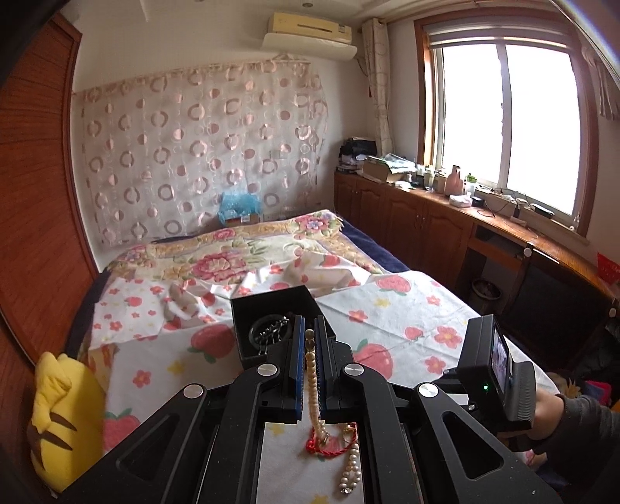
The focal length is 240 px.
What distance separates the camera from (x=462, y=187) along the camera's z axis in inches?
54.44

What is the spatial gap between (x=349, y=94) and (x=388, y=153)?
2.516 feet

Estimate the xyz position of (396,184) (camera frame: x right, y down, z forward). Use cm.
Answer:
(66.5, -60.3, 167.1)

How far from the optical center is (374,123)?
2012 mm

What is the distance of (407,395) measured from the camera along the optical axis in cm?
6.7

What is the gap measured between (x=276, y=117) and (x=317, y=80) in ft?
1.87

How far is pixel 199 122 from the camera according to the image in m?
1.57

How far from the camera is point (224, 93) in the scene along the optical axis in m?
1.53

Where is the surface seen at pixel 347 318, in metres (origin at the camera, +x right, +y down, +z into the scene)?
(0.066, 0.099, 0.414)

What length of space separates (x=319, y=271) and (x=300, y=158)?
5.004 ft

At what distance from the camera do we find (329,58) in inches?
66.89

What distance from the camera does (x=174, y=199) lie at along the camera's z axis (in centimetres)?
176.8

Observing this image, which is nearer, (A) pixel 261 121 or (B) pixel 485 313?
(B) pixel 485 313

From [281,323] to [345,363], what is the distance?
27.9 cm

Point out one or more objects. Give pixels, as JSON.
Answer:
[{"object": "yellow plush toy", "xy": [63, 419]}, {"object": "wooden wardrobe", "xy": [34, 174]}, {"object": "long pearl necklace", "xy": [312, 377]}]

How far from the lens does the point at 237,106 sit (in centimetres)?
163.7

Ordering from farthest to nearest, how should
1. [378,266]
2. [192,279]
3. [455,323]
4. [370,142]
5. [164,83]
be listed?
1. [370,142]
2. [164,83]
3. [378,266]
4. [192,279]
5. [455,323]

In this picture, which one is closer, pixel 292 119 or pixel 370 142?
pixel 292 119
